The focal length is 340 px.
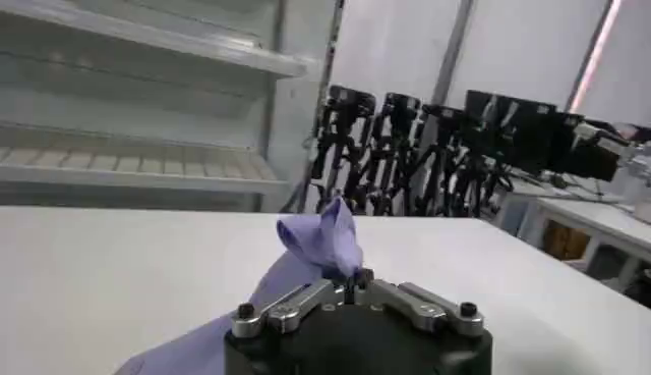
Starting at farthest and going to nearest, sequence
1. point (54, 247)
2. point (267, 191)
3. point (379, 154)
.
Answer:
1. point (379, 154)
2. point (267, 191)
3. point (54, 247)

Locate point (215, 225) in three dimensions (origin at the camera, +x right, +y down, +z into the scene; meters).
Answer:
(-0.189, 0.057, 0.569)

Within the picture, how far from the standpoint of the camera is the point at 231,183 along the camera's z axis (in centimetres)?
99.2

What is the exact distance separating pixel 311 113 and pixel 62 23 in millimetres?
856

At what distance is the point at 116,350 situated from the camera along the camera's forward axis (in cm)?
29.7

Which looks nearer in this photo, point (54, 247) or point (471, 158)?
point (54, 247)

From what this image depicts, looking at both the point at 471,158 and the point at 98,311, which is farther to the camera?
the point at 471,158

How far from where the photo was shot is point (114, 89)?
1.11 m

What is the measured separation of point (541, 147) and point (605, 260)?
1.08m

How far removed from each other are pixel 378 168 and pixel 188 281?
1.04 meters

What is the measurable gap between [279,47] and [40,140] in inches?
32.96

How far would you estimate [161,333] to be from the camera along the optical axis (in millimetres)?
326

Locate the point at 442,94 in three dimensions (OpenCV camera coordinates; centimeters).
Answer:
(69.0, -57.8, 198.4)

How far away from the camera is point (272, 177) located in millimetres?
1119

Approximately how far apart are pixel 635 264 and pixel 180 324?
208.6 cm

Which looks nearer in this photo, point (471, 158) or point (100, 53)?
point (100, 53)

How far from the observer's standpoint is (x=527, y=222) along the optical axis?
176.3cm

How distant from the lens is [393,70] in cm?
179.9

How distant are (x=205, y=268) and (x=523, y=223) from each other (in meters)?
1.77

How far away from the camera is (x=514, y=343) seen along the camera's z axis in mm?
426

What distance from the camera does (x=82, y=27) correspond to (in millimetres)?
742

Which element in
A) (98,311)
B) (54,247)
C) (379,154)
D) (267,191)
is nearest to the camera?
(98,311)

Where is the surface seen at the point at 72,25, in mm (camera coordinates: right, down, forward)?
(-563, -367, 739)
